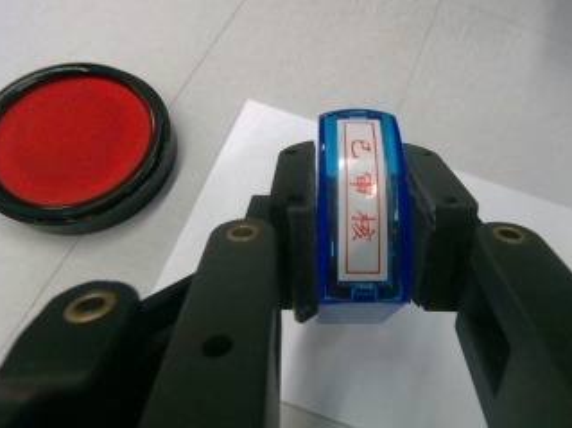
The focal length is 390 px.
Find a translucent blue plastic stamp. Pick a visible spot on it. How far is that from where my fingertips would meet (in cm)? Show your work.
Where the fingertips would meet: pixel (345, 196), depth ≈ 10.8 cm
Translucent blue plastic stamp: pixel (363, 205), depth ≈ 9.5 cm
Ahead = object depth - fingertip depth = 9.5 - 10.8 = -1.3 cm
Right of the fingertips ≈ 0.4 cm
Down from the fingertips ≈ 0.3 cm
Total distance = sqrt(ahead^2 + right^2 + down^2) = sqrt((-1.3)^2 + 0.4^2 + 0.3^2) = 1.4 cm
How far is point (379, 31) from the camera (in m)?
0.192
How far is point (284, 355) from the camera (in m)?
0.130
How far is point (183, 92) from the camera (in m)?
0.169
